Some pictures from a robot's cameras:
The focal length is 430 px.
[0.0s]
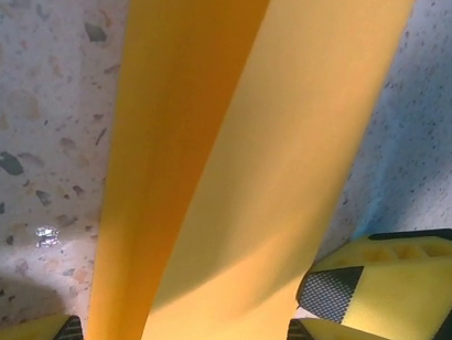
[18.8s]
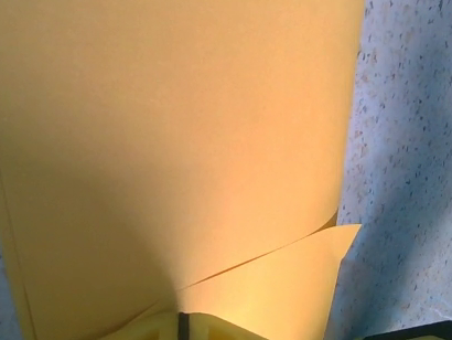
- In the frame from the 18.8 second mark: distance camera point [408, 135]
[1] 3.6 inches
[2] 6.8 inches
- 2
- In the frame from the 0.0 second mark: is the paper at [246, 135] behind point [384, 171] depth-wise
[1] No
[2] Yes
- 1
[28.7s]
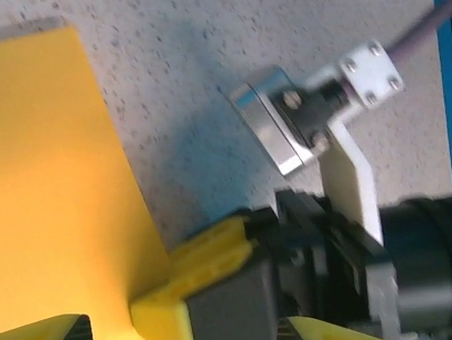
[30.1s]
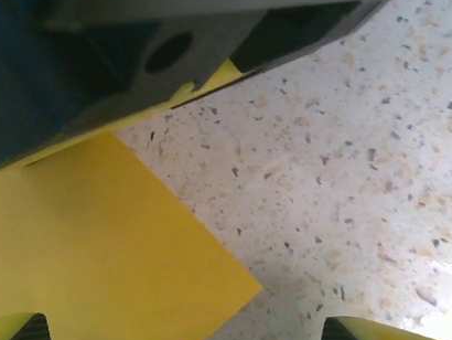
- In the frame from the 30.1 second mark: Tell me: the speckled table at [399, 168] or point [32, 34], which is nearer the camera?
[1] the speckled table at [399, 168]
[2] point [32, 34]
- 2
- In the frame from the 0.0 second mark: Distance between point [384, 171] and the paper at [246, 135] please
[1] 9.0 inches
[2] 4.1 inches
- 2
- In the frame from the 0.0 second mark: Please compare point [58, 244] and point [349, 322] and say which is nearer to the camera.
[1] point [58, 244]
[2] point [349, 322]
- 1
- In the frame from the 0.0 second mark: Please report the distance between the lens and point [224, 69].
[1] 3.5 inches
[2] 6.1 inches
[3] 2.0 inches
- 1
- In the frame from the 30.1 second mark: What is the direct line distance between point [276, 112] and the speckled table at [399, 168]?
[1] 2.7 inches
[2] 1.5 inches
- 2
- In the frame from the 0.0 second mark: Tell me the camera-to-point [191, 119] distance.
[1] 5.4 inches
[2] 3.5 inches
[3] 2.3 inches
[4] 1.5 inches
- 2
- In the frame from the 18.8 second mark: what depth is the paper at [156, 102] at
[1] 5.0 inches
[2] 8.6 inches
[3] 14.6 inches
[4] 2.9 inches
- 4
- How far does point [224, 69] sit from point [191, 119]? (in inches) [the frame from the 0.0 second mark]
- 0.5 inches
